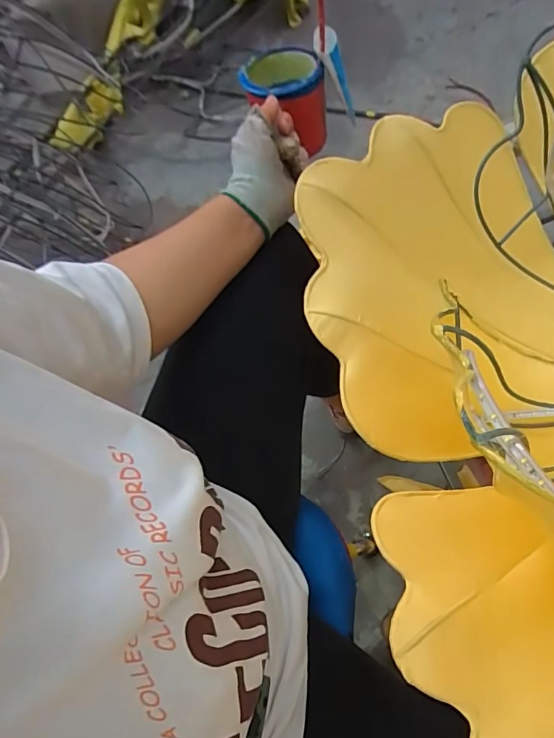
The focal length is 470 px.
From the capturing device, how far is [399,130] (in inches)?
19.98

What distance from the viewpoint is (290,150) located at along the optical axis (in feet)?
1.73

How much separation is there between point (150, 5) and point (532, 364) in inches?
48.20

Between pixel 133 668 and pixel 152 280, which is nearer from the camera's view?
pixel 133 668

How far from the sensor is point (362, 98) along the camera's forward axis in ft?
3.69

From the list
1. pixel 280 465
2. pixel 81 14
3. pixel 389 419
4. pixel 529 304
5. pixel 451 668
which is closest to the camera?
pixel 451 668

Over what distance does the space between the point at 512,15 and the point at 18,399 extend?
4.346 ft

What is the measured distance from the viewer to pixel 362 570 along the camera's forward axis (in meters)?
0.81

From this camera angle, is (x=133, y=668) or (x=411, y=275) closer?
(x=133, y=668)

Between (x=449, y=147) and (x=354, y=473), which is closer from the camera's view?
(x=449, y=147)

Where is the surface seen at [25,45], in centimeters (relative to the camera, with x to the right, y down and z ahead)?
(-41.5, -53.7, 103.5)

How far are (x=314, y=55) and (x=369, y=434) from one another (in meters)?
0.40

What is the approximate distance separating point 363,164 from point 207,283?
188 millimetres

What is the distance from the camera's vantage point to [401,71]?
1103mm

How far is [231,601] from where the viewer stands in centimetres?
31.3

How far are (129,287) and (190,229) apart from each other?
82 millimetres

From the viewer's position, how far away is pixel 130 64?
1313 mm

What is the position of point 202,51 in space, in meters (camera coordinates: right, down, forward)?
(-0.140, -0.686, 1.263)

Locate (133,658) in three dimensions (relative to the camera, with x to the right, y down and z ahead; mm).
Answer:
(-66, 139, 215)

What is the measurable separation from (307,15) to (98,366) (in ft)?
3.82

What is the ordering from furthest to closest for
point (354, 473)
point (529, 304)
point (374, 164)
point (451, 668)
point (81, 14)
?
1. point (81, 14)
2. point (354, 473)
3. point (529, 304)
4. point (374, 164)
5. point (451, 668)

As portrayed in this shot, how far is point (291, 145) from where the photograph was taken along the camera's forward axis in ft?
1.72

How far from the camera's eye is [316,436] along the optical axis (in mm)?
932
